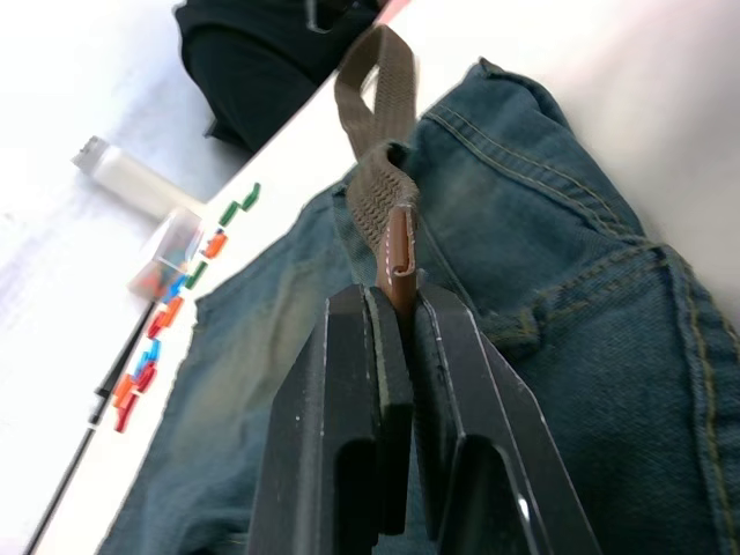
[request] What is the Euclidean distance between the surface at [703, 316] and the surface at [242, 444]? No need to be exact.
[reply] That's roughly 0.21 metres.
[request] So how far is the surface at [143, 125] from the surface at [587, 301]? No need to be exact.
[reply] They're about 0.87 metres apart.
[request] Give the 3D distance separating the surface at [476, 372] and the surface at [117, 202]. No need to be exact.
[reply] Best guess: 0.78 metres.
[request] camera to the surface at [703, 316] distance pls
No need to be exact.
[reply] The surface at [703, 316] sits about 0.09 metres away.
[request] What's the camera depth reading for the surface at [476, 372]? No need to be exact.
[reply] Roughly 0.07 metres from the viewpoint.
